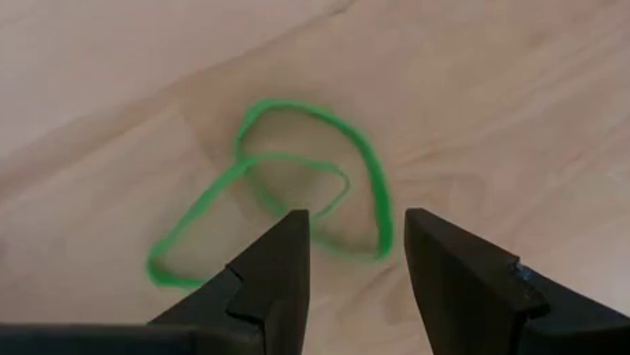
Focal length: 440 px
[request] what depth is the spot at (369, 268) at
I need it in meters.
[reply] 0.172 m
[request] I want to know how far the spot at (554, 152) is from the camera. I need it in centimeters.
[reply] 17.7 cm
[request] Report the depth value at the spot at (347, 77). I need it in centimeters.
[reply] 15.4 cm
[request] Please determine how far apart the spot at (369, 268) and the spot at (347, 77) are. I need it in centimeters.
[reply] 7.3 cm
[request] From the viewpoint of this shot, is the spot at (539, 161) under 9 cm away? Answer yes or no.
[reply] no
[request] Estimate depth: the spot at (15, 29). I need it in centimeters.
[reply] 13.1 cm
